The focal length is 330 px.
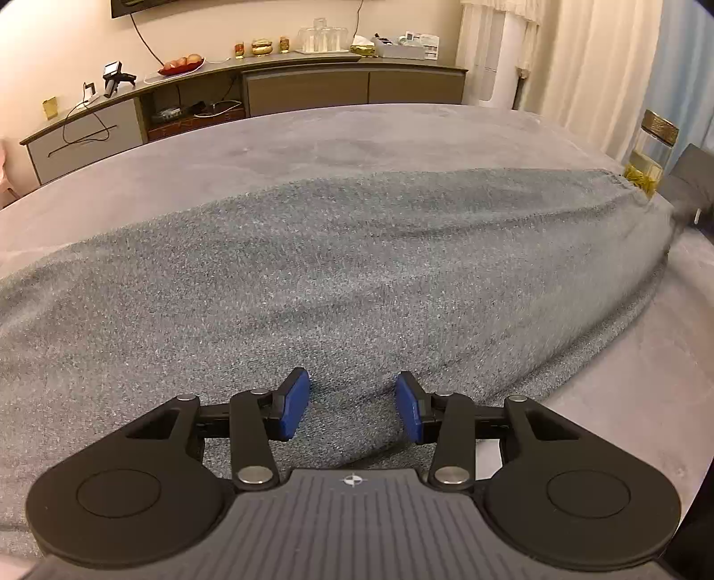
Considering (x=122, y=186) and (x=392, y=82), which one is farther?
(x=392, y=82)

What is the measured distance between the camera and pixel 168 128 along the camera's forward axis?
1224 millimetres

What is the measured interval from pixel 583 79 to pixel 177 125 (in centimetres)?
224.2

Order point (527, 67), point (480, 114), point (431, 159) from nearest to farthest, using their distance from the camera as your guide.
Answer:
point (431, 159) < point (480, 114) < point (527, 67)

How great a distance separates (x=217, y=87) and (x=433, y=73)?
1.141m

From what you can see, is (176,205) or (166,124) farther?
(166,124)

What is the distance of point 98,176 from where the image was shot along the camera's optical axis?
1.085 feet

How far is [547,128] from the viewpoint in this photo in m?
0.555

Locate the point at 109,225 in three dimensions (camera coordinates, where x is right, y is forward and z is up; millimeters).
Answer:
(-236, 253, 73)

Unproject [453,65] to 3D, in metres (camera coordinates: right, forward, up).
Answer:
(0.600, 1.577, 1.411)

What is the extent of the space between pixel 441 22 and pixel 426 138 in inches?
78.81

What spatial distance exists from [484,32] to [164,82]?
5.732 ft

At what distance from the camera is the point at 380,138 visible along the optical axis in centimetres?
40.0

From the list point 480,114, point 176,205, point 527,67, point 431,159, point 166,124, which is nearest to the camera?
point 176,205

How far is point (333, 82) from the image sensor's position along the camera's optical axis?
1.352 metres

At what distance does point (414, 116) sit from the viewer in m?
0.491

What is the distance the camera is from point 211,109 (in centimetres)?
132.9

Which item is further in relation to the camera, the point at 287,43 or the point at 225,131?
the point at 287,43

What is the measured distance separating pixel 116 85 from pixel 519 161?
5.450 ft

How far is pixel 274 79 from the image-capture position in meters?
1.239

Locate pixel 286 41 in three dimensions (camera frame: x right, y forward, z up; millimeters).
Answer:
(-364, 1375, 1401)

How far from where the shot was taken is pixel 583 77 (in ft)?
4.207

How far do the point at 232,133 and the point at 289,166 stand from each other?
6.18 inches
